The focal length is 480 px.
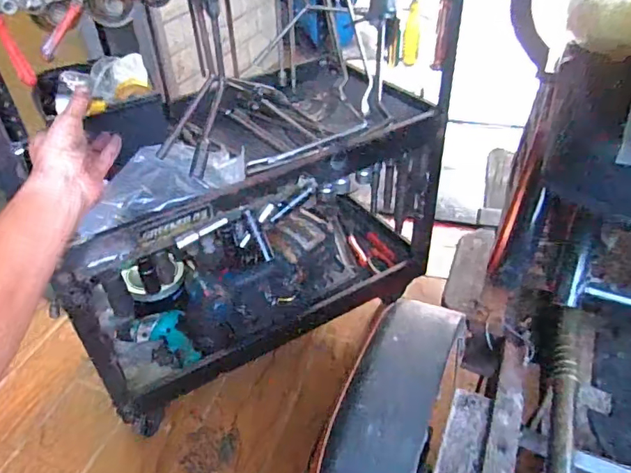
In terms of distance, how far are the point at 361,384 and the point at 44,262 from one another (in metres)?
0.324

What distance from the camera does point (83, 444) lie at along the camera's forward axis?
2.816ft

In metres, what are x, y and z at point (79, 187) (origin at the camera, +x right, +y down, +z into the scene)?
(-0.223, -0.046, 0.438)

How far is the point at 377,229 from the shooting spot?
1.152 metres

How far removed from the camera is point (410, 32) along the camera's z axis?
0.829m

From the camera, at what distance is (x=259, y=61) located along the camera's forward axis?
91.0 cm

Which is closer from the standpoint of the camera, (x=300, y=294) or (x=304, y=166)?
(x=304, y=166)

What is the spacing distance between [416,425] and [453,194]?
94.0 centimetres

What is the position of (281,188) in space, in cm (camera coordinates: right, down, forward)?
(-5.2, -7.2, 71.8)

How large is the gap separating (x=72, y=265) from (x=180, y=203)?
0.521 ft

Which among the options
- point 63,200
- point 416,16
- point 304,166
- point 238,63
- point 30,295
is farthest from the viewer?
point 238,63

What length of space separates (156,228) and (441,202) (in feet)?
3.009

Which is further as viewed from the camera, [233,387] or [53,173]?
[233,387]

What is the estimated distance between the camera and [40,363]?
100.5cm

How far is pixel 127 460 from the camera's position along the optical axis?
827mm

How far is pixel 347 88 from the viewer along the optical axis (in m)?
0.960

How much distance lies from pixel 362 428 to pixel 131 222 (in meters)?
0.377

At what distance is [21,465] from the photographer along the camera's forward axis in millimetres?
830

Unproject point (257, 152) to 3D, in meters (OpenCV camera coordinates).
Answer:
(-0.102, -0.147, 0.830)

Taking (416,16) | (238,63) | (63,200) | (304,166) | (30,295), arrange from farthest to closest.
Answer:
1. (238,63)
2. (416,16)
3. (304,166)
4. (63,200)
5. (30,295)

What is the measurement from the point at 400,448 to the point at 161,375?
1.785 ft

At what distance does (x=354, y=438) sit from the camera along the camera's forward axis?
1.536 ft
